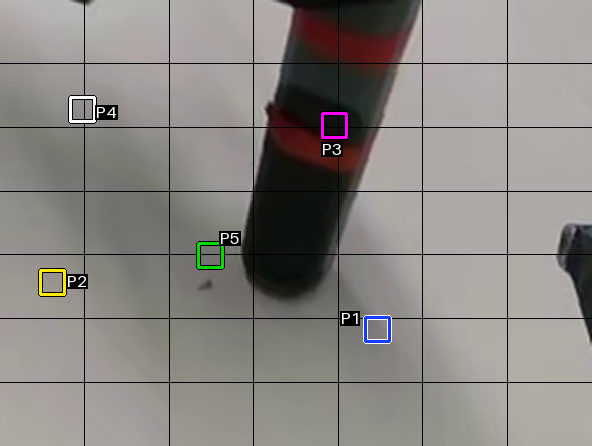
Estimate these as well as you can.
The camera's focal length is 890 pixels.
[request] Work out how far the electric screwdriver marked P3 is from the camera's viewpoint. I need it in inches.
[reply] 9.9
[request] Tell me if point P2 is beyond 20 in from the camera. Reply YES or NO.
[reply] NO.
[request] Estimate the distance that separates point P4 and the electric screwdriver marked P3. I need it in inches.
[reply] 5.3
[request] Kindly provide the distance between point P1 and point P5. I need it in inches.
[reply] 2.5
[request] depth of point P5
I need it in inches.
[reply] 12.4
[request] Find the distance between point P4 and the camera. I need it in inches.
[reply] 13.6
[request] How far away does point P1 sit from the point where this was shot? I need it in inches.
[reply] 12.3
